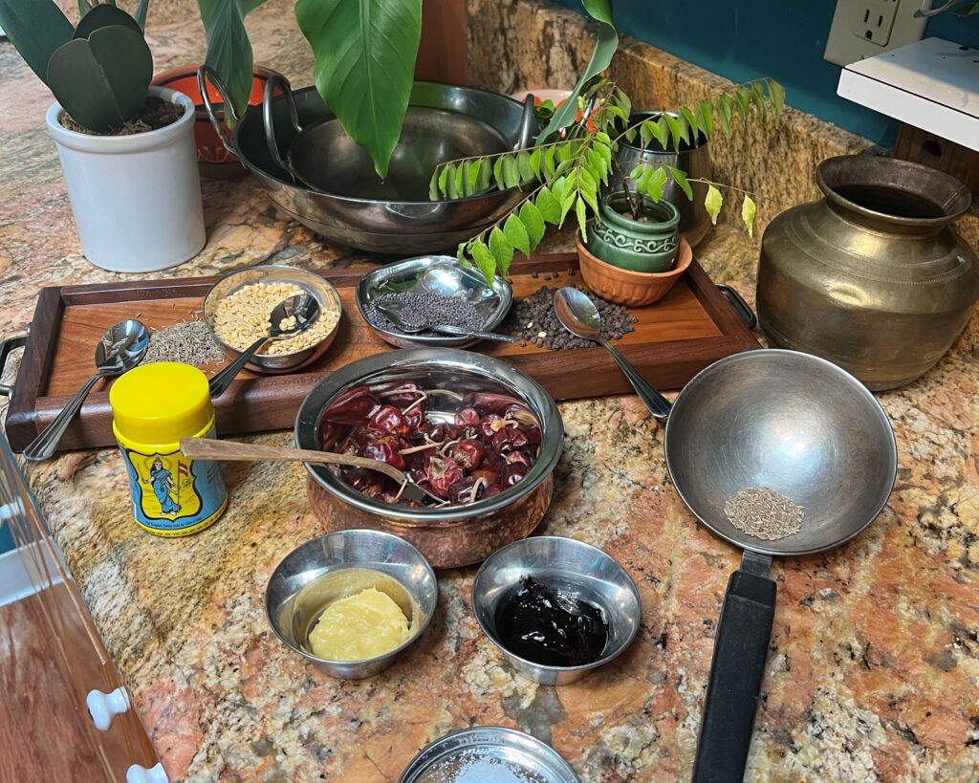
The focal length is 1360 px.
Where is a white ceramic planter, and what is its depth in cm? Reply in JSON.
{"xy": [135, 191], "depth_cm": 86.4}
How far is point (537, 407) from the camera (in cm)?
72.4
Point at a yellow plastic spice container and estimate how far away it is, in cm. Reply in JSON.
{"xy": [158, 446], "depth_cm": 67.0}
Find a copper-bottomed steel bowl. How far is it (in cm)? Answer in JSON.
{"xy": [449, 521], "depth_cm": 65.8}
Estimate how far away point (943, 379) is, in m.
0.82
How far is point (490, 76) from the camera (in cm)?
115.0
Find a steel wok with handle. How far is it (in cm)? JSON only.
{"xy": [787, 458], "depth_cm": 75.0}
